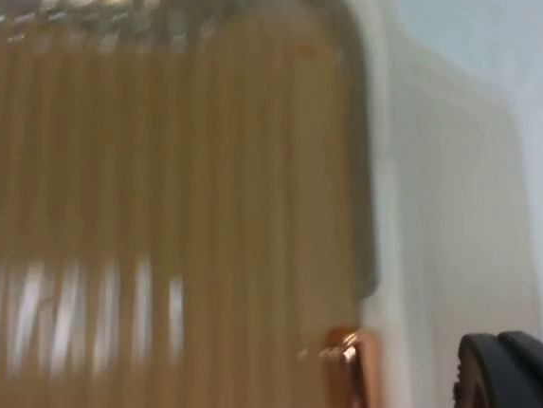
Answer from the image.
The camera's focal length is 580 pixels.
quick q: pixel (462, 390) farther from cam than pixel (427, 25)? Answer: no
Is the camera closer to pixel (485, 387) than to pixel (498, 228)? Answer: yes
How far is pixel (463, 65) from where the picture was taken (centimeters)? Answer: 30.4 cm
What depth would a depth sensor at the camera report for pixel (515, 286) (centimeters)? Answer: 25.7 cm
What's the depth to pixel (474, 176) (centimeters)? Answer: 25.3 cm
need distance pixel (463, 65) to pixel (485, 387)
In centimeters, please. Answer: 23.6 cm
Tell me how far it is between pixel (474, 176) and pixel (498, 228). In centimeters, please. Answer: 2.7 cm
